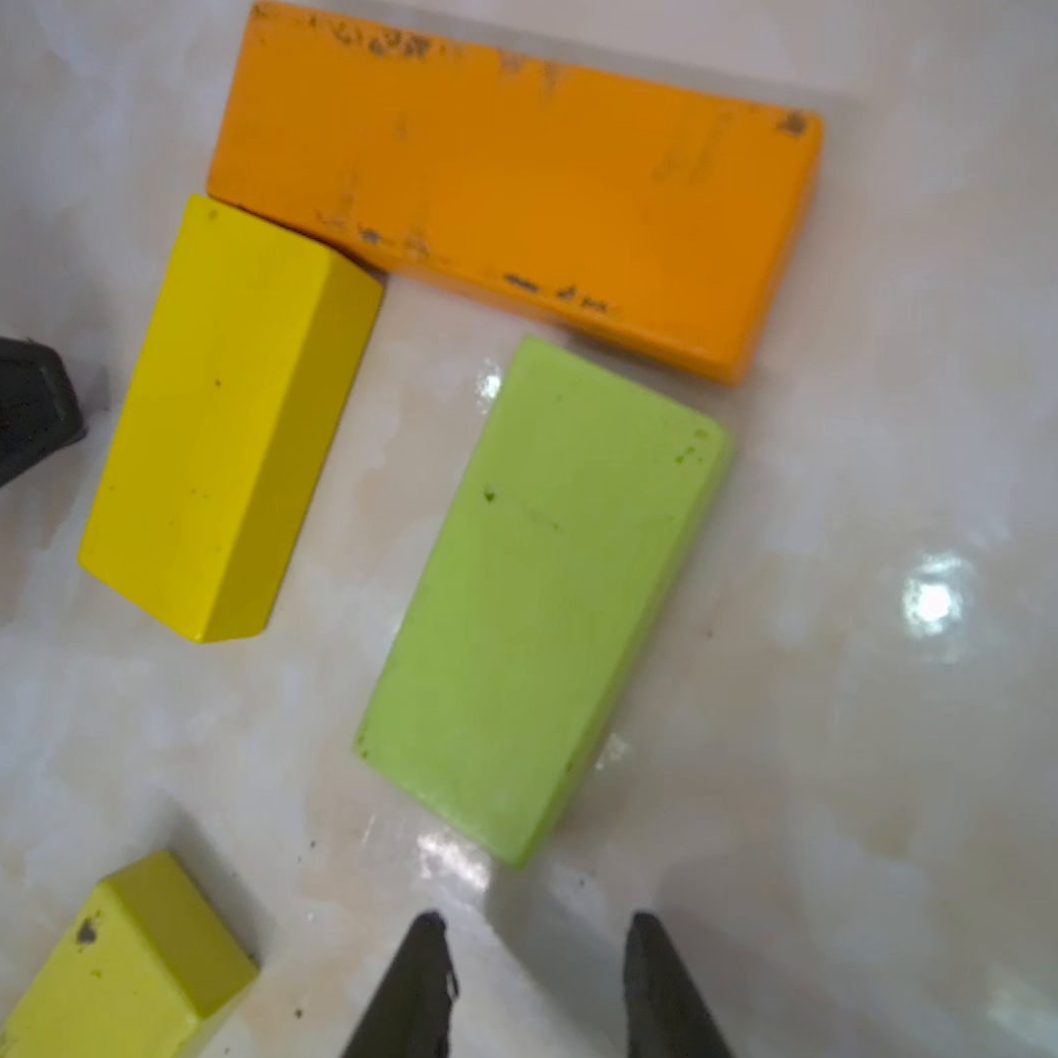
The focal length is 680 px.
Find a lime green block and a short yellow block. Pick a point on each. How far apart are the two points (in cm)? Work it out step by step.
Lime green block: pixel (598, 466), depth ≈ 8.6 cm
Short yellow block: pixel (262, 315), depth ≈ 10.2 cm
Gap in the image plane ≈ 5.5 cm
Depth gap = 10.2 - 8.6 = 1.6 cm
Straight-line distance = sqrt(gap in the image plane^2 + depth gap^2) = sqrt(5.5^2 + 1.6^2) = 5.7 cm
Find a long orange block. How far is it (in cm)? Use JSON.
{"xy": [598, 198], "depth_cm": 8.6}
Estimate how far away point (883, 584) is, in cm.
8.9
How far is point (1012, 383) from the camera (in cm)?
8.4
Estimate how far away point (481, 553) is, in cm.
9.1
